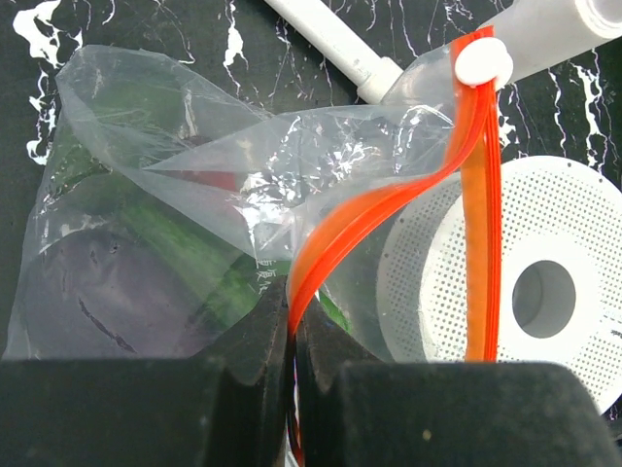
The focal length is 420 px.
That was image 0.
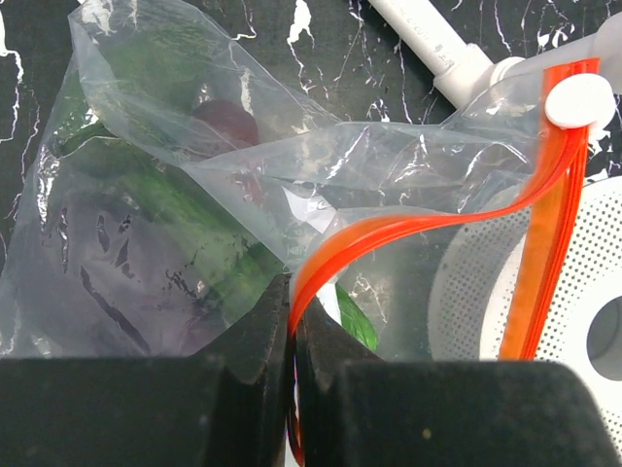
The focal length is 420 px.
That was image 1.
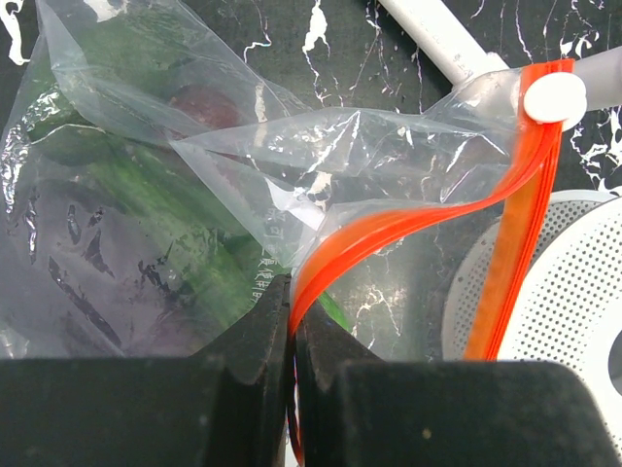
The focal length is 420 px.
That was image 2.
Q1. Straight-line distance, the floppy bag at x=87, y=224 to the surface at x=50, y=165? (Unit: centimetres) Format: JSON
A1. {"answer_cm": 4}

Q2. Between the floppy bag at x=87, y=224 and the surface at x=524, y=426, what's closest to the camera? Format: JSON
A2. {"answer": "surface at x=524, y=426"}

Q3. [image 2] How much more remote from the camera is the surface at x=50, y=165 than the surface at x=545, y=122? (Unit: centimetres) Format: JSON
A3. {"answer_cm": 12}

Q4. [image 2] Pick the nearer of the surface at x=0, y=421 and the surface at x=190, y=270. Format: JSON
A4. {"answer": "surface at x=0, y=421"}

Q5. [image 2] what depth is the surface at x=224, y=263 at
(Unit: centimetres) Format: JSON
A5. {"answer_cm": 27}

